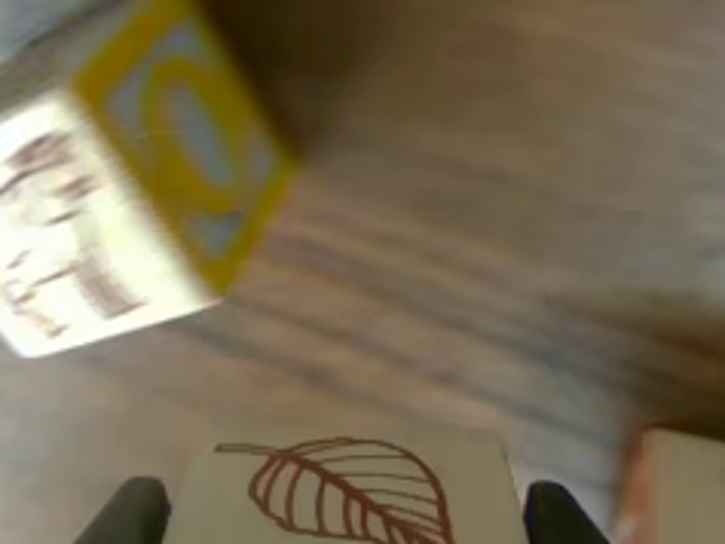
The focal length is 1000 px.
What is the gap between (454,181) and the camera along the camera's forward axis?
128 millimetres

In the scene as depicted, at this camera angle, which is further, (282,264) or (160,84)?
(282,264)

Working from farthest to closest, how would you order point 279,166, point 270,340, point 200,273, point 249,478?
1. point 270,340
2. point 279,166
3. point 200,273
4. point 249,478

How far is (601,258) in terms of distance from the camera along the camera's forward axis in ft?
0.425

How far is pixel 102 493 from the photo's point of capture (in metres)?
0.189

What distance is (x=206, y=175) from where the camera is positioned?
0.113 metres

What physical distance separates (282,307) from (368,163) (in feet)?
0.098

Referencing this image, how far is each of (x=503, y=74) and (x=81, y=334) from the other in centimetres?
5.8

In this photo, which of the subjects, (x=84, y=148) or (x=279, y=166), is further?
(x=279, y=166)

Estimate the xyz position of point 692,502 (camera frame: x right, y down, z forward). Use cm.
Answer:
(4.3, 3.0, 13.3)

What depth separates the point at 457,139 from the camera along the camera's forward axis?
0.124m

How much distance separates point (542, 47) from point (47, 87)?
0.056m

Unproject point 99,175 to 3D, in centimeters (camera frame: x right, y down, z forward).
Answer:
(-2.7, -1.0, 10.1)

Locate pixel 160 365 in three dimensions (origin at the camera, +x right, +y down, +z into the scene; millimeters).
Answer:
(-33, 15, 163)

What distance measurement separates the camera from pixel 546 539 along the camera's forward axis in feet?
0.272

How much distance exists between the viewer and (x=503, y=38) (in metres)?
0.114

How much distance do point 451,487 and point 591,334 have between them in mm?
56

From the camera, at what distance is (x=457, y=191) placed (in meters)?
0.128

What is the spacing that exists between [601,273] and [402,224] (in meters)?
0.027

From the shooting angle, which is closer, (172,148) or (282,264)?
(172,148)

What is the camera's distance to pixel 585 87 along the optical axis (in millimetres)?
116

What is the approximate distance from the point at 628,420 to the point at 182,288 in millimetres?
71

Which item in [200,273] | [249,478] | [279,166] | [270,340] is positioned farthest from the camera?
[270,340]
